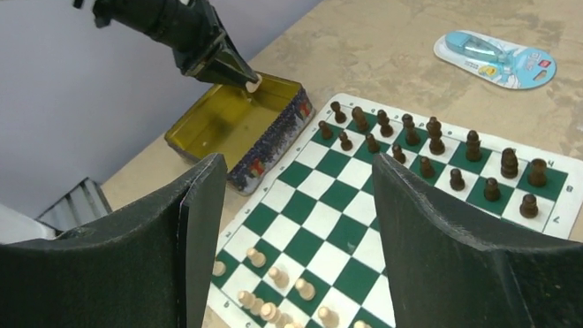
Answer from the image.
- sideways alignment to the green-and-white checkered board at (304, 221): right 0.4 cm
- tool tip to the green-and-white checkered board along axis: 11.3 cm
